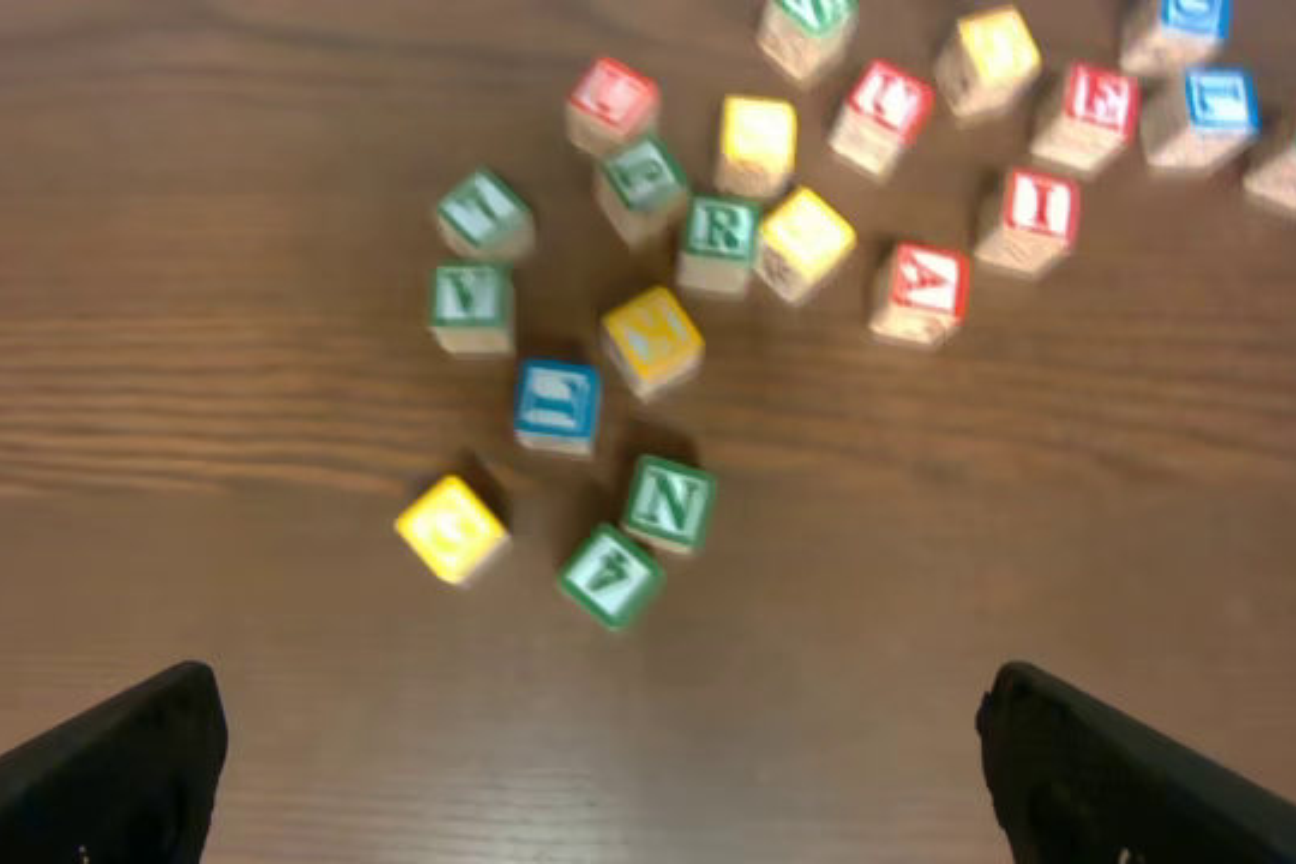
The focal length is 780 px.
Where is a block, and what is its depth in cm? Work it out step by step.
Pixel: (450, 526)
Edge pixels: (423, 498), (482, 564)
Span in pixels = √((482 − 423)² + (564 − 498)²) = 89 px
Real span ≈ 3.4 cm
Depth = focal length × real span / span in pixels = 780 × 3.4 / 89 = 29.8 cm
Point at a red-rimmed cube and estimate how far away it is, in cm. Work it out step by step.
Pixel: (886, 111)
Edge pixels: (848, 96), (914, 140)
Span in pixels = √((914 − 848)² + (140 − 96)²) = 79 px
Real span ≈ 3.5 cm
Depth = focal length × real span / span in pixels = 780 × 3.5 / 79 = 34.6 cm
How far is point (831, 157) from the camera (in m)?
0.370
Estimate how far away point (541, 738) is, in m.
0.310
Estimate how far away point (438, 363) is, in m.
0.347
